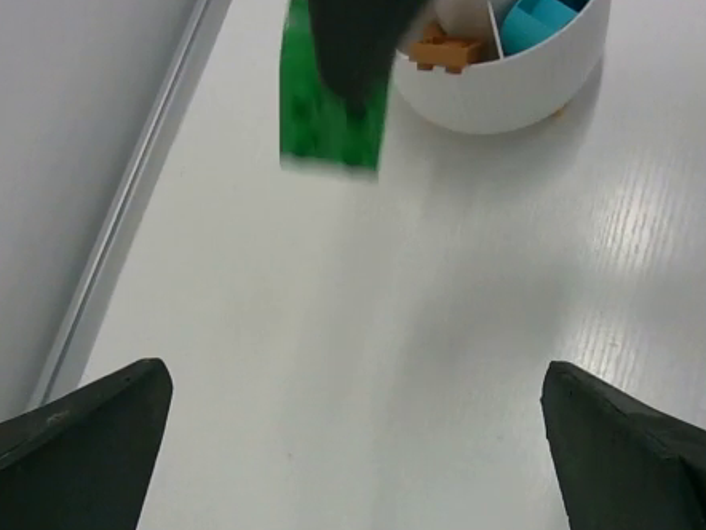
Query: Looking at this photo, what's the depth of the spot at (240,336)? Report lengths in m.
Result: Close to 0.437 m.
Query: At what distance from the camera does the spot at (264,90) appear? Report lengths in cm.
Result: Close to 50.9 cm.
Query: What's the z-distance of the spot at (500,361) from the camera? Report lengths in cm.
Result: I'd say 37.4 cm.
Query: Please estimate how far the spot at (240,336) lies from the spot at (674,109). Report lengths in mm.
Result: approx 323 mm
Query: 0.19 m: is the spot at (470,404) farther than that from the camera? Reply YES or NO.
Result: YES.
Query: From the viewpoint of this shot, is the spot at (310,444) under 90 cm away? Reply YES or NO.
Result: YES.
